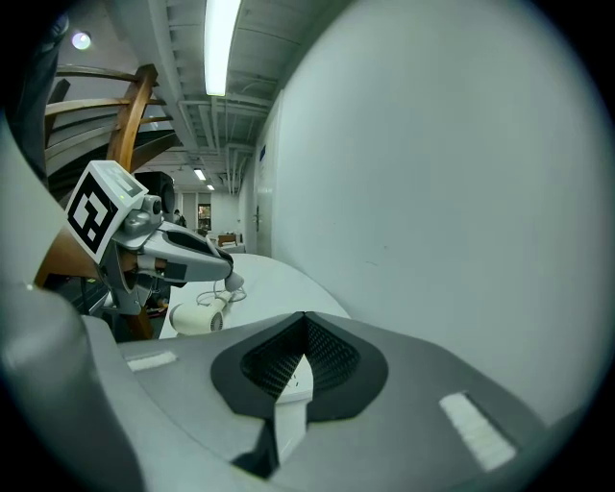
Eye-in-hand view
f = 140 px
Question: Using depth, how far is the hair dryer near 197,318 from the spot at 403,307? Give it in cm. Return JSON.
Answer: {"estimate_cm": 44.9}

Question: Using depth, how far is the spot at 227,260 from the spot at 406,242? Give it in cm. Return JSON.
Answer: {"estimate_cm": 32.1}

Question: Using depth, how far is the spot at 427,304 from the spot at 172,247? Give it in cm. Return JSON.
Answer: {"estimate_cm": 40.3}

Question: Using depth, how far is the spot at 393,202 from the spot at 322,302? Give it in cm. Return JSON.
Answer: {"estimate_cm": 35.3}

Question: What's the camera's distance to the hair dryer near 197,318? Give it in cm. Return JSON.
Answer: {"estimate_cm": 25.1}

